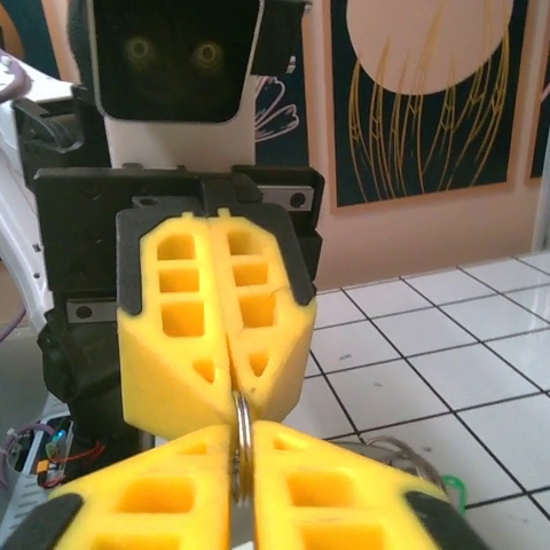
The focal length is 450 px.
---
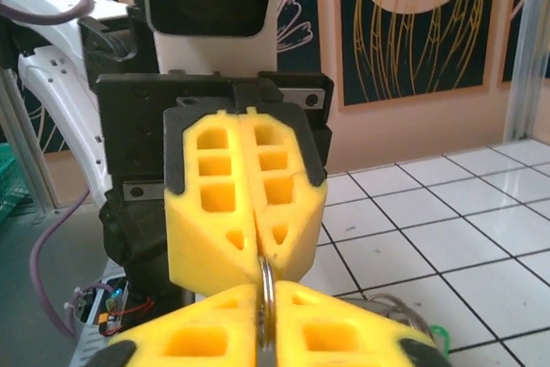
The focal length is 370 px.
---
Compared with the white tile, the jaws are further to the left in the image.
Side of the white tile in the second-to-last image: right.
